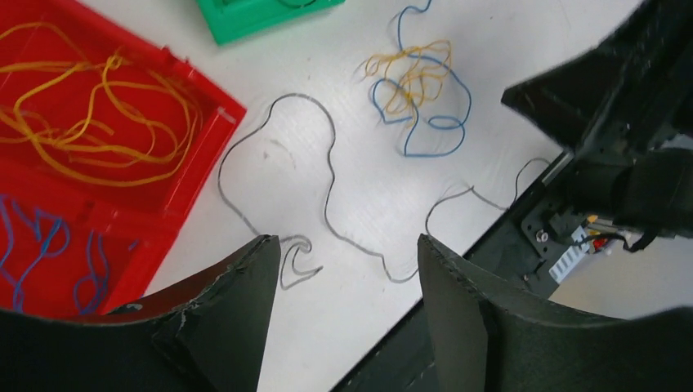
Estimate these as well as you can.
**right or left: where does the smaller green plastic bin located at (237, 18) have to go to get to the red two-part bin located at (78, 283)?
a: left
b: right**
a

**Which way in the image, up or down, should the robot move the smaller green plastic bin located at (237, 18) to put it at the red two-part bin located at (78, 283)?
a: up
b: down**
b

